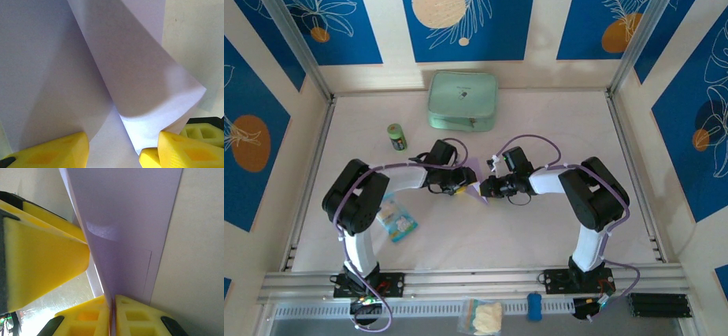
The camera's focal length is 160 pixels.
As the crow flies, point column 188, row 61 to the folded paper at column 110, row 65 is 92 mm.
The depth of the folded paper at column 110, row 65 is 81 mm.
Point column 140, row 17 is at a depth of 90 mm.
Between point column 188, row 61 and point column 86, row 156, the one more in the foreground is point column 86, row 156.
